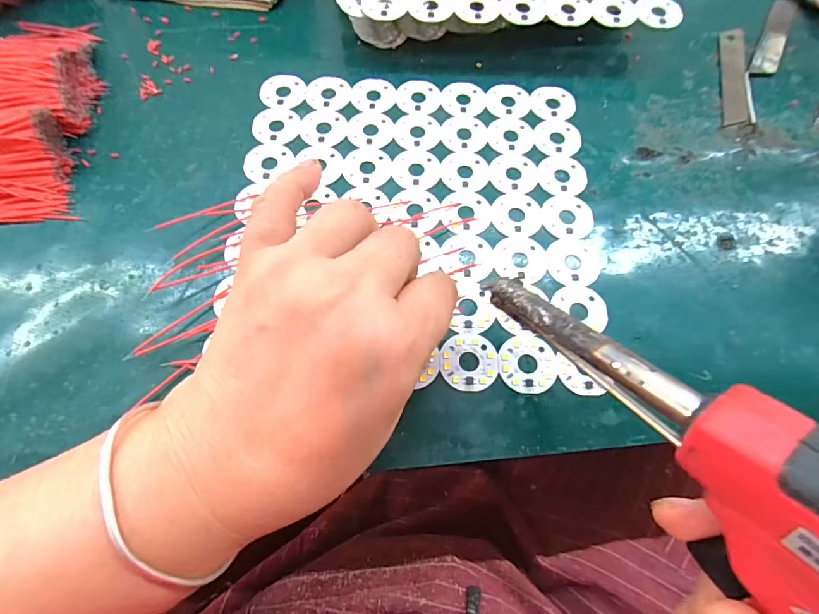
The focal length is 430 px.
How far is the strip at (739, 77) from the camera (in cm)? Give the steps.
Edges: (730, 29), (739, 126)
True span ≈ 7.0 cm
Apparent span = √((739 − 730)² + (126 − 29)²) = 97 px
Distance from the camera = focal length × true span / apparent span = 430 × 7.0 / 97 = 31.0 cm
